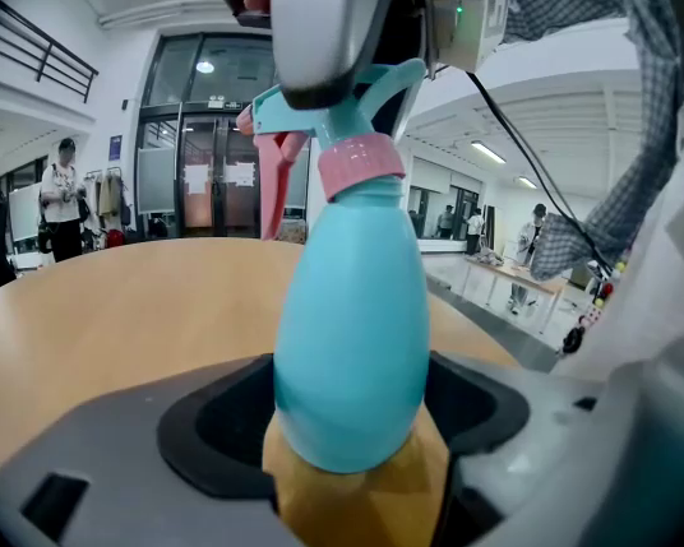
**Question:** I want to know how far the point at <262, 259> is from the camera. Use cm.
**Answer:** Maybe 43.5 cm.

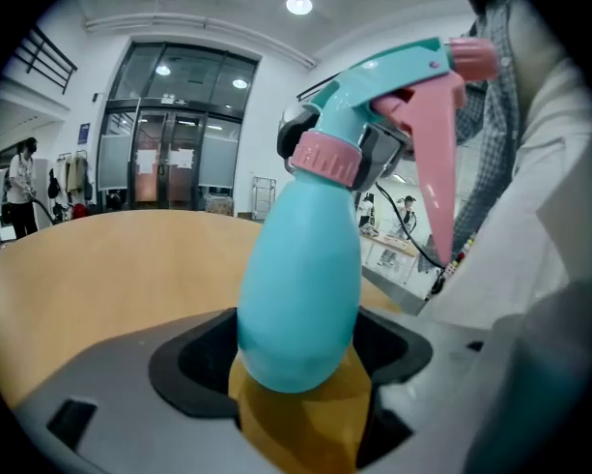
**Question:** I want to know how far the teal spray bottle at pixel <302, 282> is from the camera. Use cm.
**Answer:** Maybe 7.4 cm.

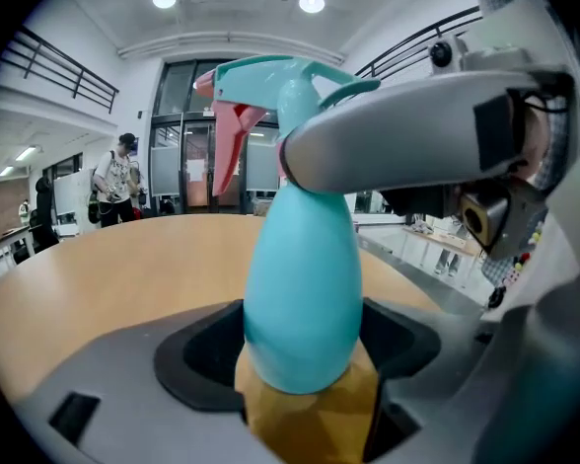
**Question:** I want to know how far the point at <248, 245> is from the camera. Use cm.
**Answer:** Maybe 35.7 cm.

